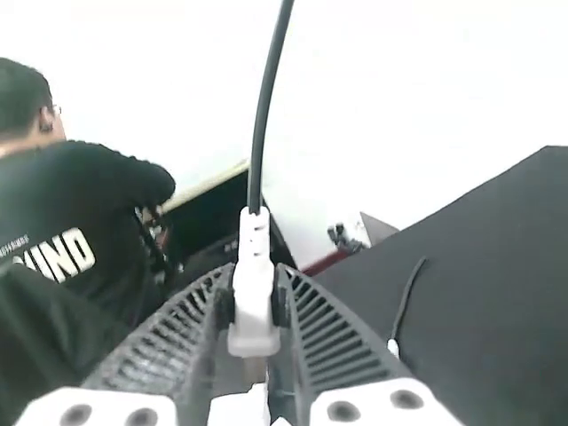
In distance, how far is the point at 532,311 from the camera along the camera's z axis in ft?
1.005

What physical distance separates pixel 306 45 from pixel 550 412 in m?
1.070

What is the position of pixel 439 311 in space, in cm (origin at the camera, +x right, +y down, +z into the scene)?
(13.8, 9.0, 34.7)

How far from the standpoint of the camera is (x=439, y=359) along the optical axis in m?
0.307

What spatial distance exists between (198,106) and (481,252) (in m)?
1.259

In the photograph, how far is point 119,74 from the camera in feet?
4.683

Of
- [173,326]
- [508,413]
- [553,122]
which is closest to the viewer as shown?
[173,326]

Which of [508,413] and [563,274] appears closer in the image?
[508,413]

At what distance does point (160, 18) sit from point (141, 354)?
4.869 feet

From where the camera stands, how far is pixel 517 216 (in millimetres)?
409

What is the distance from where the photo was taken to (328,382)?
0.264 feet

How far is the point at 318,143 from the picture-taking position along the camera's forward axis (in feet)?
4.432

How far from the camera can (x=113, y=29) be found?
1371mm

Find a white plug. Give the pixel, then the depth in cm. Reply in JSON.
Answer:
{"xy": [253, 311], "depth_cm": 11.9}

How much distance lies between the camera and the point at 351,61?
1005 mm

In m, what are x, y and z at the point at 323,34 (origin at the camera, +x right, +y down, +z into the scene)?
(0.117, -0.454, 1.062)

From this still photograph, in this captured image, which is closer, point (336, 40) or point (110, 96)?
point (336, 40)

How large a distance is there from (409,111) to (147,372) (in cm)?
89.2
